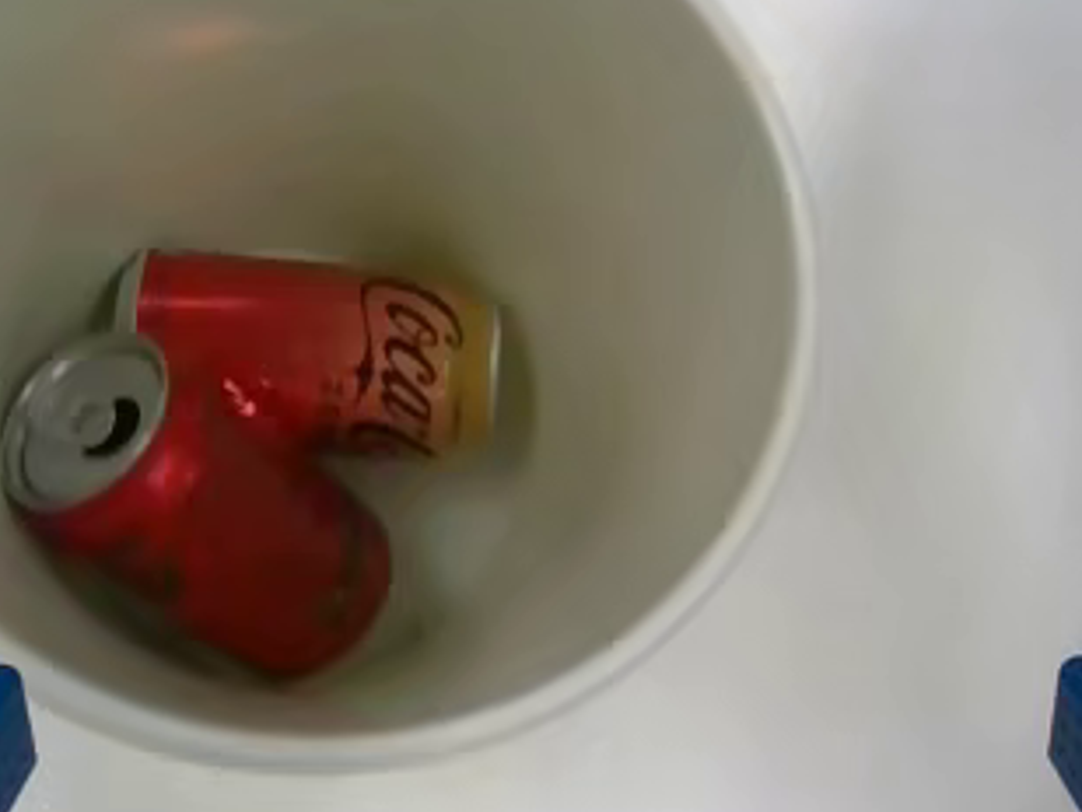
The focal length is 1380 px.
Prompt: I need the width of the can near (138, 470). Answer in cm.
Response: 5.0

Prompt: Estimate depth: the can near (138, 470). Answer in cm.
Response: 33.1

